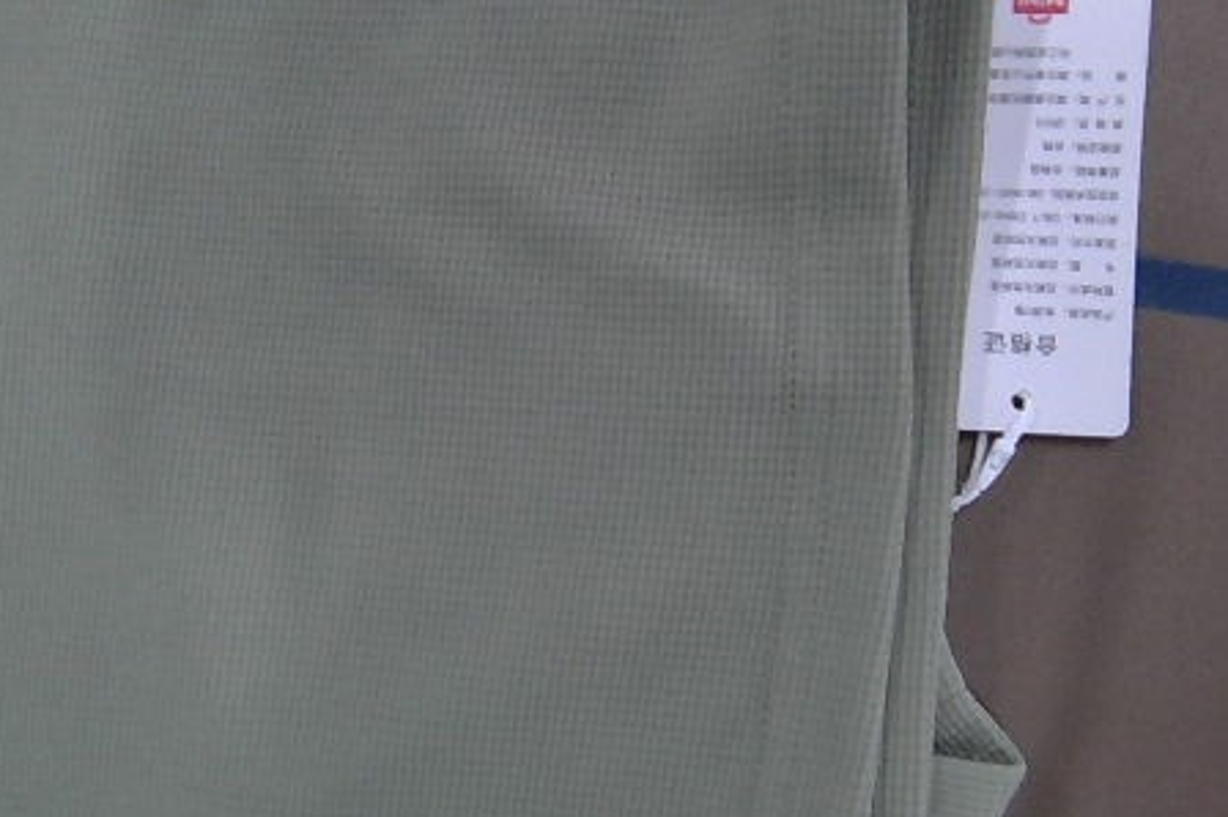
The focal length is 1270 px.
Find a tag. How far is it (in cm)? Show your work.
Location: (1056, 245)
Edges: (983, 173), (1139, 182)
Size in pixels = √((1139 − 983)² + (182 − 173)²) = 156 px
Real size ≈ 3.0 cm
Distance from the camera = focal length × real size / size in pixels = 1270 × 3.0 / 156 = 24.4 cm
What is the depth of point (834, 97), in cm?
24.3
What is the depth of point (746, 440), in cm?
24.8
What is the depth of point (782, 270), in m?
0.25
